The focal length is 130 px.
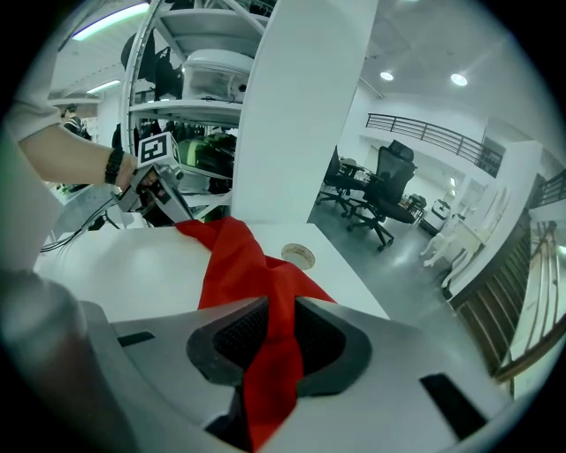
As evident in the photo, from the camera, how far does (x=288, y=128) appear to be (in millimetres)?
264

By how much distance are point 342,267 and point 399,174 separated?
5.749 ft

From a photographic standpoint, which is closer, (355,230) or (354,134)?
(355,230)

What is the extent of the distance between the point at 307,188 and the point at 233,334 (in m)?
0.388

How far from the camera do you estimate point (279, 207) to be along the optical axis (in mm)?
401

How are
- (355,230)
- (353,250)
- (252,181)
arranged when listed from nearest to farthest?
1. (252,181)
2. (353,250)
3. (355,230)

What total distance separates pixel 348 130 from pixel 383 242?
19.802 feet

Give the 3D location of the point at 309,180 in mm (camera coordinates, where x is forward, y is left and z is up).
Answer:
(373, -80, 149)

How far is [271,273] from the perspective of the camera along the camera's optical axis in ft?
0.462

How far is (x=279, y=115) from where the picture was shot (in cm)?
23.9

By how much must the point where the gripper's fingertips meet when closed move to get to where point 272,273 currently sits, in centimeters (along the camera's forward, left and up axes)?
(3.4, 0.4, 0.7)

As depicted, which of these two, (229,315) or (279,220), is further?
(279,220)

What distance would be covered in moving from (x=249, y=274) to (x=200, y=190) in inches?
24.19

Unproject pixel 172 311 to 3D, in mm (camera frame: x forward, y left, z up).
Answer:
(105, 117, -85)

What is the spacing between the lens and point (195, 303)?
0.395 feet

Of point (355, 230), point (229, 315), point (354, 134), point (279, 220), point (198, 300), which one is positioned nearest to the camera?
point (229, 315)

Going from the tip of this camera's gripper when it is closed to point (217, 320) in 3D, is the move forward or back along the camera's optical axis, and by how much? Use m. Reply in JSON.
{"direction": "back", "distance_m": 0.041}

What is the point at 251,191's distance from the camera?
339 millimetres

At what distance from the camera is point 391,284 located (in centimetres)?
90.3

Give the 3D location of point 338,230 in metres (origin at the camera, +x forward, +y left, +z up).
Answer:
(1.384, -0.601, 0.012)

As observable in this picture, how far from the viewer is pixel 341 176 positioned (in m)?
1.602

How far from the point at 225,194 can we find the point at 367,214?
216.0cm

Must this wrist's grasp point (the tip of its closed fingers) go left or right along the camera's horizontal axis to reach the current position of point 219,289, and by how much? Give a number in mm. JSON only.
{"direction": "left", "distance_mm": 63}

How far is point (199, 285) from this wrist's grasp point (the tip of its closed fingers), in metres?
0.099

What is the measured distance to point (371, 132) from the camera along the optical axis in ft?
14.331

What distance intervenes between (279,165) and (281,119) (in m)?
0.107

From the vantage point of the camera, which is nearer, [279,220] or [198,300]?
[198,300]
